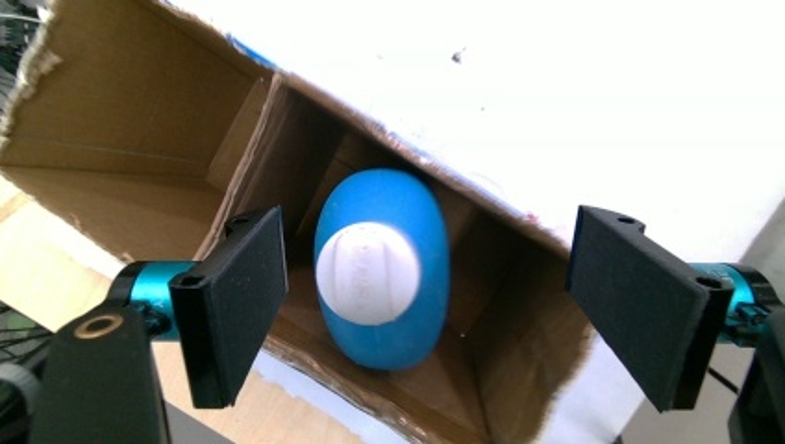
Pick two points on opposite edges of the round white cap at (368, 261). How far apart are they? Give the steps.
Physical size ≈ 3.3 cm
Endpoints: (368, 222), (368, 324)
Apparent size = 324 - 222 = 102 px
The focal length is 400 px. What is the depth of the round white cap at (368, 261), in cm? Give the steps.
Distance from the camera = focal length × physical size / apparent size = 400 × 3.3 / 102 = 12.9 cm
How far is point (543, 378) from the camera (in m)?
0.167
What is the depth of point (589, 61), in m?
0.292
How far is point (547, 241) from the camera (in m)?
0.149
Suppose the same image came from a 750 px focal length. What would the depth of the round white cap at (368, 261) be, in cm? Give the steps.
Distance from the camera = focal length × physical size / apparent size = 750 × 3.3 / 102 = 24.3 cm
